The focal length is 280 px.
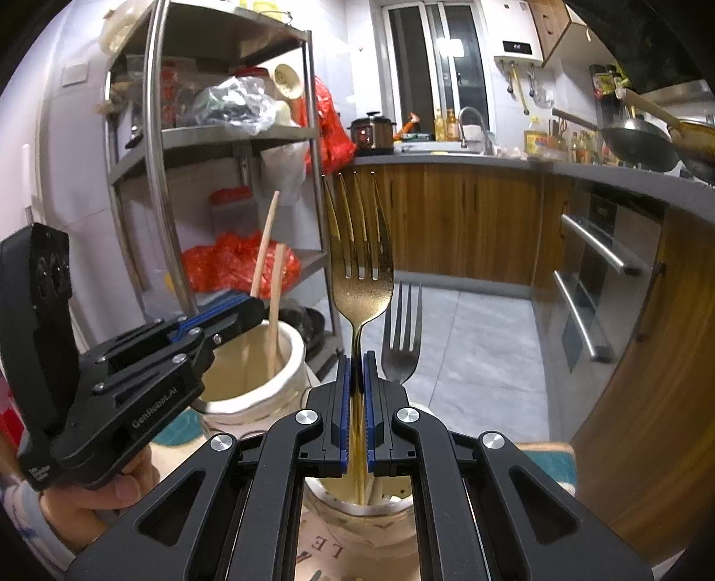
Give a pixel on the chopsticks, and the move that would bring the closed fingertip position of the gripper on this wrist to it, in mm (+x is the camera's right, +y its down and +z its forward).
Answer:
(277, 277), offset (-53, -48, 41)

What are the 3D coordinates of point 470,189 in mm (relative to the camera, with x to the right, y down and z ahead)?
(592, -559, 1286)

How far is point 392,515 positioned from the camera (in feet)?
0.32

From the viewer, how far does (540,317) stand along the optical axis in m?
1.12

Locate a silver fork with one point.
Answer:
(401, 360)

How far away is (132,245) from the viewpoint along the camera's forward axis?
60.3cm

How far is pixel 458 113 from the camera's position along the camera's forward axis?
5.337ft

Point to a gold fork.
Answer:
(357, 250)

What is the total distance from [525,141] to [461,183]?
2.289 ft

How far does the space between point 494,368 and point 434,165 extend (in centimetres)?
104.5

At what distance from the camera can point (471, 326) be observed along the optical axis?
50.32 inches

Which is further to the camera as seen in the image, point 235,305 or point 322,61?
point 322,61

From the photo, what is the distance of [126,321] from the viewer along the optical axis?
0.62 meters

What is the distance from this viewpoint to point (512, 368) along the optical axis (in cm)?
97.7

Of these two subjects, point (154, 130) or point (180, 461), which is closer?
point (180, 461)

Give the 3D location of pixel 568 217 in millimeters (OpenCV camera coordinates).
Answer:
(679, -253, 672)

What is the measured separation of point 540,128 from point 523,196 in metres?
0.69

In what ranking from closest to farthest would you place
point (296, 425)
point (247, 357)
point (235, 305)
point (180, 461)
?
point (296, 425), point (235, 305), point (247, 357), point (180, 461)

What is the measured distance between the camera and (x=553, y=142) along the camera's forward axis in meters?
1.20

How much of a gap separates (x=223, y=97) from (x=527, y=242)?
4.868 feet
